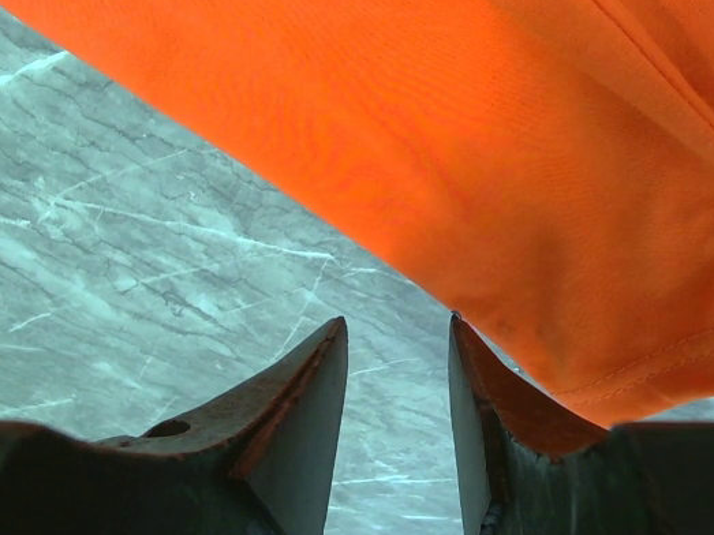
Are my fingertips within 3.2cm of the orange cloth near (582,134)?
A. Yes
B. No
=> B
